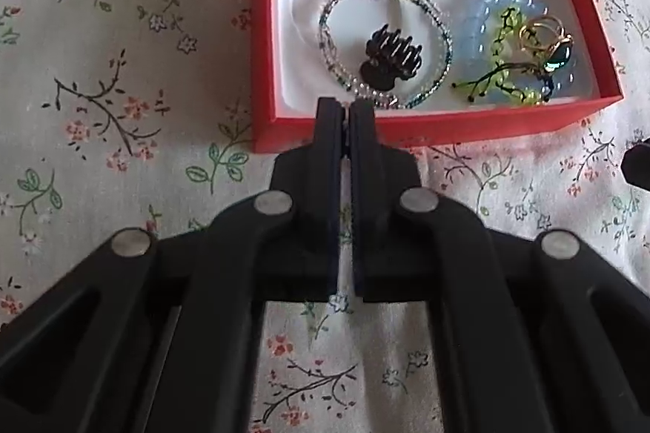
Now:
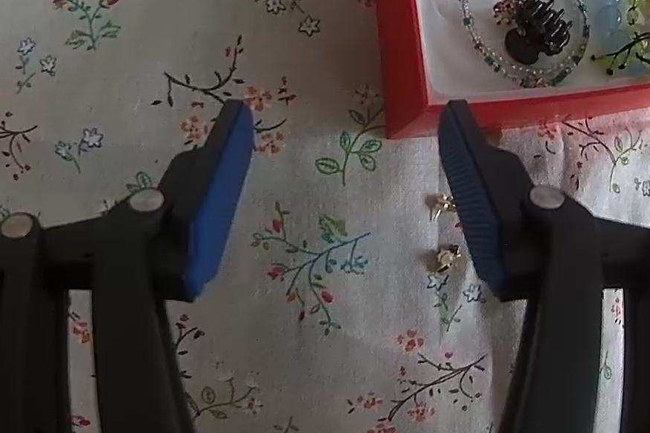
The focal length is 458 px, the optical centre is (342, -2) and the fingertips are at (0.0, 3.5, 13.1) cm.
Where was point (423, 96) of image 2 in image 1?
[270, 108]
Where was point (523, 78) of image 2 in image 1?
[376, 99]
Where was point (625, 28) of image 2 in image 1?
[488, 58]
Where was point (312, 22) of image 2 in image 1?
[189, 41]
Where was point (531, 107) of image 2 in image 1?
[389, 129]
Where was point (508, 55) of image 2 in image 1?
[361, 78]
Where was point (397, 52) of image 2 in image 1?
[258, 71]
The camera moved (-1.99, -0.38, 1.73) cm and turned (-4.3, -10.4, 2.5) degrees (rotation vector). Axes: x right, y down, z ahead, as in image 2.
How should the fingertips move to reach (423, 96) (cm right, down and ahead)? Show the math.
Same point in image 1: (270, 108)
Lens distortion: small
With the camera's turn undone = (270, 108) rotated by (4.3, 10.4, -2.5) degrees = (358, 72)
Disparity in x = 358 - 423 = -65 px
Pixels from centre = 358 - 342 = 16 px
Depth = (focal length · move right - pixels from centre · move ahead) / disparity = (458 · (-1.99) - 16 · 1.73) / (-65) = (-911.42 - 27.68) / (-65) = -939.1 / (-65) = 14.4 cm
Right of the camera = (x - centre x) · depth / focal length = (423 - 342) · 14.4 / 458 = 2.5 cm
Down from the camera = (y - centre y) · depth / focal length = (96 - (-2)) · 14.4 / 458 = 3.1 cm
From the fingertips = (right, down, depth) - fingertips = (2.5, 3.1, 14.4) - (0.0, 3.5, 13.1) = (2.5, -0.4, 1.3) cm
Between the fingers? maybe
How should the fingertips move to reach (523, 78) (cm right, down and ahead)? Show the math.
Same point in image 1: (376, 99)
Lens distortion: too large to triangulate
Estimated depth ≈ 16.4 cm
Right of the camera ≈ 7.0 cm
Down from the camera ≈ 3.0 cm
From the fingertips = (right, down, depth) - fingertips = (7.0, 3.0, 16.4) - (0.0, 3.5, 13.1) = (7.0, -0.5, 3.3) cm
Between the fingers? no
